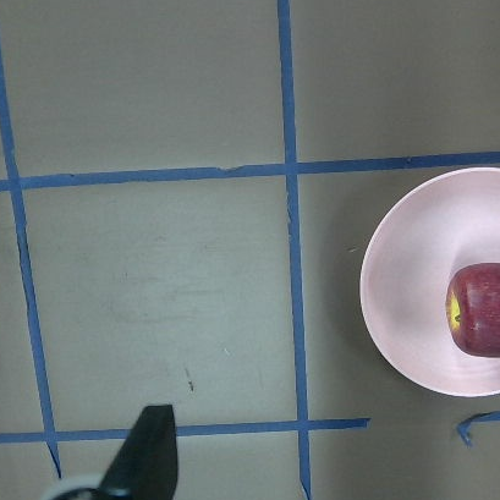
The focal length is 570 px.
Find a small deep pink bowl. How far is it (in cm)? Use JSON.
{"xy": [470, 215], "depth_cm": 49.1}
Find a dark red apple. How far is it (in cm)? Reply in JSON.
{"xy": [496, 307], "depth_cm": 43.3}
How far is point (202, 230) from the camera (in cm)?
50.0
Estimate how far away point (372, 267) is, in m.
0.485
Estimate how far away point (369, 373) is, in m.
0.526
